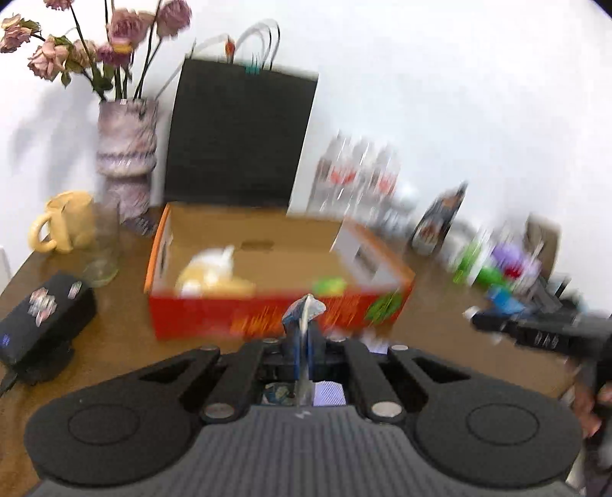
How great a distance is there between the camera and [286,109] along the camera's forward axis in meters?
0.476

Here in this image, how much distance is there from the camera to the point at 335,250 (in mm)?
562

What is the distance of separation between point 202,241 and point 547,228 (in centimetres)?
129.9

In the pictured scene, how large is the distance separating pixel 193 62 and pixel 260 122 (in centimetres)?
17.3

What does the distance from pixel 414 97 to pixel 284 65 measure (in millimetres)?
340

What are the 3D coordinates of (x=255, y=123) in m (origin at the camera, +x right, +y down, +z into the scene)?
(-0.089, -0.244, 0.475)

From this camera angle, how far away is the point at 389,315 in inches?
15.00

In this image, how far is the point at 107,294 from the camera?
31.2cm

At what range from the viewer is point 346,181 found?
2.147 ft

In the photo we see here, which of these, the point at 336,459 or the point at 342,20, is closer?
the point at 336,459

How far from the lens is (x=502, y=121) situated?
0.698 meters

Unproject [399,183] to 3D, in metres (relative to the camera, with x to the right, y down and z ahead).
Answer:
(0.258, -0.202, 0.732)

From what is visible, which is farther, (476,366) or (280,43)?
(280,43)

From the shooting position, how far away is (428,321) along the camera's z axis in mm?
421

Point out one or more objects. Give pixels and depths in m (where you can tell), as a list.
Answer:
- black case [41, 321]
- yellow mug [64, 226]
- red-and-orange cardboard box [267, 310]: 0.298 m
- black paper bag [237, 138]: 0.480 m
- glass [101, 249]
- blue patterned packet [298, 311]

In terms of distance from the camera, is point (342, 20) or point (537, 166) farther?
point (537, 166)

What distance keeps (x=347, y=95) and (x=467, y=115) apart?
1.292 feet

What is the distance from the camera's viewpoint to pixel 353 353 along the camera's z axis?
0.092 metres
